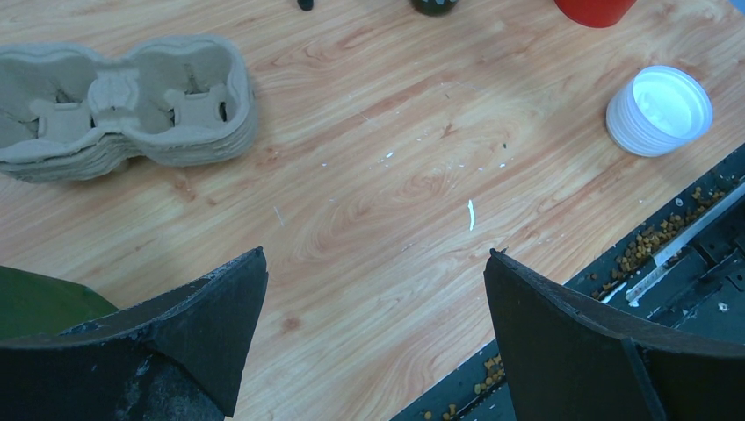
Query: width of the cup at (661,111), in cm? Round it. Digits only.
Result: 10
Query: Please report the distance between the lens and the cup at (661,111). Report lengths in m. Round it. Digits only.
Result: 0.42
